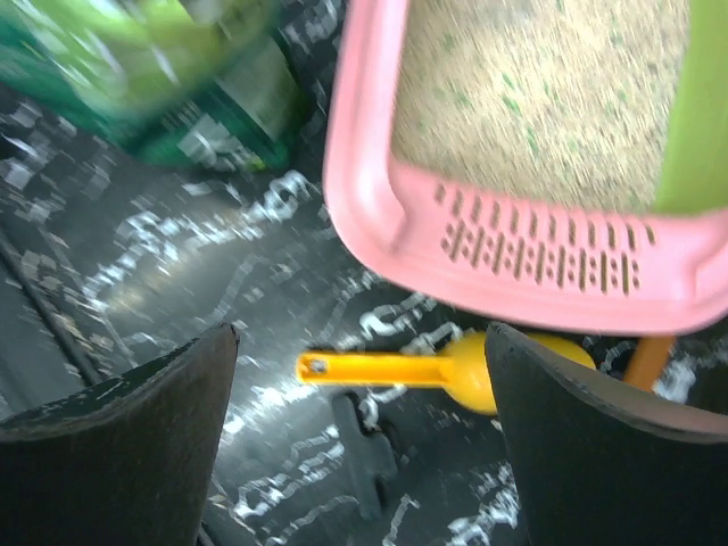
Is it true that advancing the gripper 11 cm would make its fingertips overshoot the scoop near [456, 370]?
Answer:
Yes.
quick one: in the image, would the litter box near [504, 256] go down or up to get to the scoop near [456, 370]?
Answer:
Down.
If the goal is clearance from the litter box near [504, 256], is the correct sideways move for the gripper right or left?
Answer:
Left.
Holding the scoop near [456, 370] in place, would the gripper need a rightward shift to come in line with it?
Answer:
Yes.
